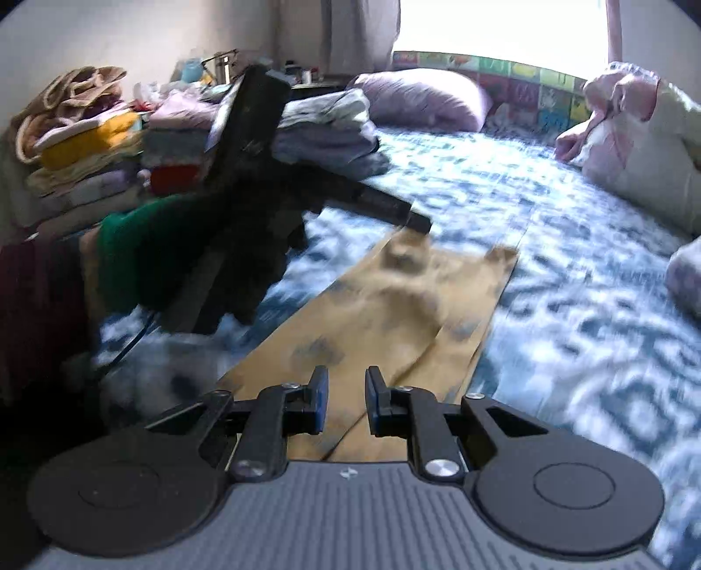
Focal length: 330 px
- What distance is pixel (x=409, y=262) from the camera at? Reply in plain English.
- 315 mm from the camera.
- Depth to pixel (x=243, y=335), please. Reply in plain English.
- The camera is 254 mm from pixel (x=243, y=335).
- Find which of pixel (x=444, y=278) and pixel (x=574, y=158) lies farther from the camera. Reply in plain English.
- I think pixel (x=574, y=158).
